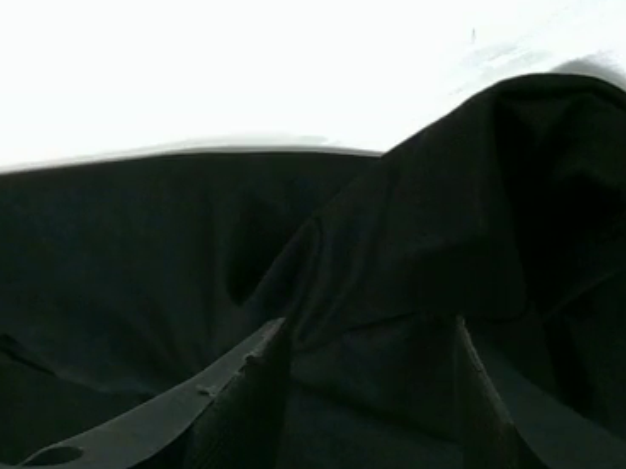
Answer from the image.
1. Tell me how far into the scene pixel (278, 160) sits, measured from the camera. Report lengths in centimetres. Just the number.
22.2
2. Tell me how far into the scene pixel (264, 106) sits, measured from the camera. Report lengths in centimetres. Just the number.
22.5
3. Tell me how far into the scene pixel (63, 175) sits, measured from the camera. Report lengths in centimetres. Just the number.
28.6
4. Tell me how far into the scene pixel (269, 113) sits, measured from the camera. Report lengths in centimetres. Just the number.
22.4
